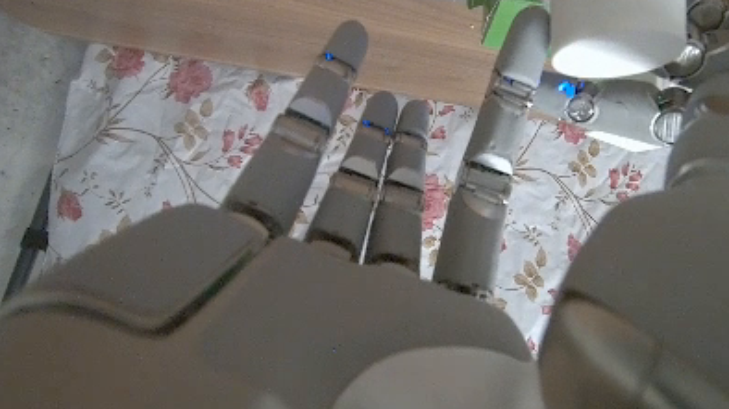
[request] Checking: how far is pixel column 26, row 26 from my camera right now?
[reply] 60.3 cm.
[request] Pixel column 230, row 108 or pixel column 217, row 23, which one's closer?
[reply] Pixel column 217, row 23.
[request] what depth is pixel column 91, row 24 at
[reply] 56.6 cm.
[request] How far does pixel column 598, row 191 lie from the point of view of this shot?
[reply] 58.2 cm.
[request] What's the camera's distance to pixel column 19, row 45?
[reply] 60.0 cm.
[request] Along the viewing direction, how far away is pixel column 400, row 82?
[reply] 55.3 cm.
